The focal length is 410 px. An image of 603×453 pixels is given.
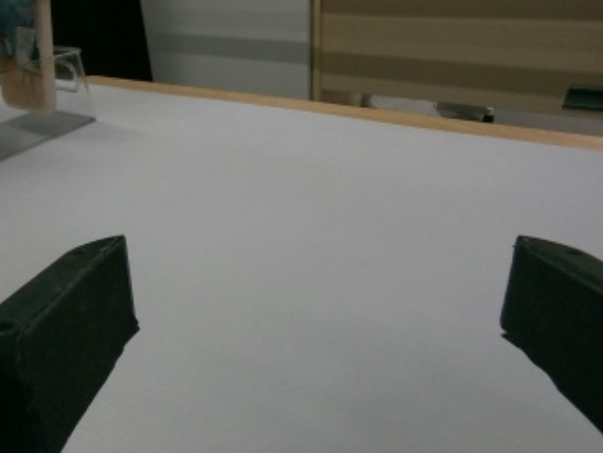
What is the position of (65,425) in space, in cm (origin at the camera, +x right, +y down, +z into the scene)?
(-3.9, 3.3, 6.6)

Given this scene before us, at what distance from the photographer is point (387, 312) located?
20.9cm

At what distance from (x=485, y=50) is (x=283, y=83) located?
2.268 ft

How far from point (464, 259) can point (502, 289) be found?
0.091ft

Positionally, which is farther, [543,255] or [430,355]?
[430,355]

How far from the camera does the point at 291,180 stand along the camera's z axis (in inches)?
12.71

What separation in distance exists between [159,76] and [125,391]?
1842 mm

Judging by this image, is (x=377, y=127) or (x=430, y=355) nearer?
(x=430, y=355)

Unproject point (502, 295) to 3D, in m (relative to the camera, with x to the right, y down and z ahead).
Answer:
(0.104, 0.036, 0.218)

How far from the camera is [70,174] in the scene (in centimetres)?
33.3

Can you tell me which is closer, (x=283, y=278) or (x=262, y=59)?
(x=283, y=278)

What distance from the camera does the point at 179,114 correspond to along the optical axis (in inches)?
17.70

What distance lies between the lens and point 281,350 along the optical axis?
0.190 meters

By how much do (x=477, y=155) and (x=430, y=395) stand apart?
24.5 cm

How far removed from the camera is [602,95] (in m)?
1.223

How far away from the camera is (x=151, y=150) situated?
37.2 centimetres

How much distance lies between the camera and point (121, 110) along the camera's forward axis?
46.6 cm
